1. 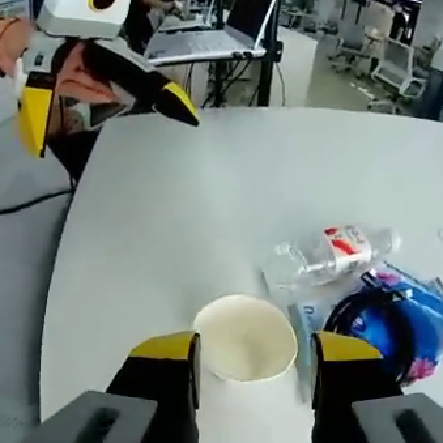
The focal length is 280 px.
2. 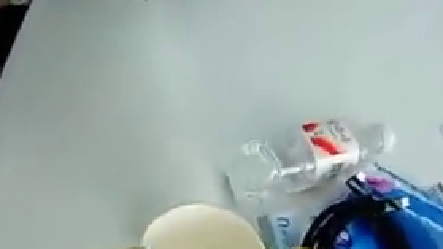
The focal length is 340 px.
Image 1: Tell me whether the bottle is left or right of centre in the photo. right
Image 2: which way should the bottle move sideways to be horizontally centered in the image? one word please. left
